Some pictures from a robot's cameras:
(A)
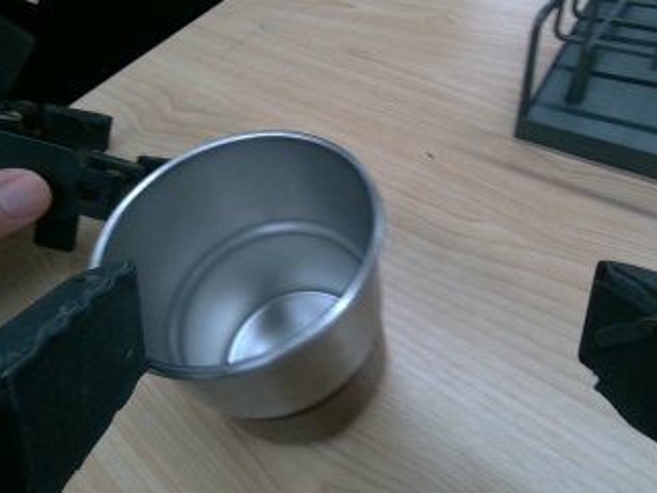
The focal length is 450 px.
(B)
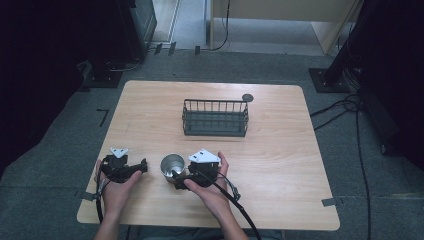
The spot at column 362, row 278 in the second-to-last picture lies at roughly ten centimetres from the camera.
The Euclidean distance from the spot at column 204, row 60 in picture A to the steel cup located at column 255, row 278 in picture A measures twenty-four centimetres.
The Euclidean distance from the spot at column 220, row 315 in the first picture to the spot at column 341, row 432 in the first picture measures six centimetres.
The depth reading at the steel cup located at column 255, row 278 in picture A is seventeen centimetres.
